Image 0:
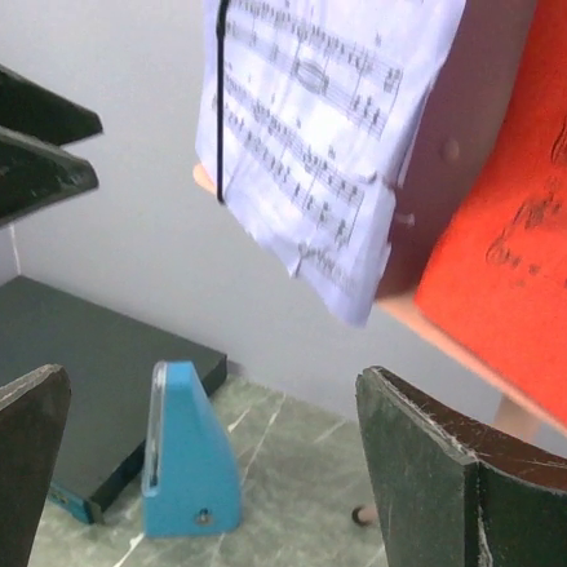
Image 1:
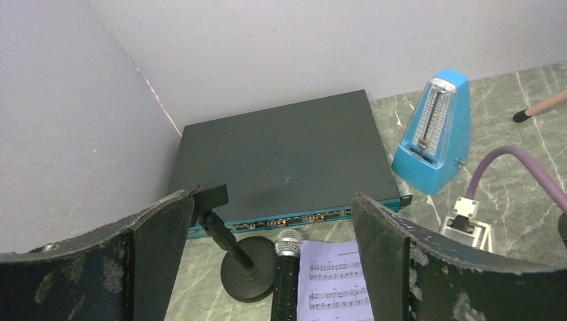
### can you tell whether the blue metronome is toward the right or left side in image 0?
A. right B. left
B. left

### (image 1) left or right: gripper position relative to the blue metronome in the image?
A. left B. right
A. left

